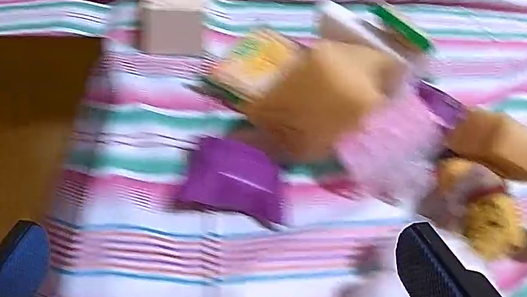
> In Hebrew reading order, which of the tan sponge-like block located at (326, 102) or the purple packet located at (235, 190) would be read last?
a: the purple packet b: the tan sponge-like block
a
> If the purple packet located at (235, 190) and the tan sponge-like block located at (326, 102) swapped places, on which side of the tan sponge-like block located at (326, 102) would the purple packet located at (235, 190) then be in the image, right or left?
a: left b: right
b
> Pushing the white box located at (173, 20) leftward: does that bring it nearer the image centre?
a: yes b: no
b
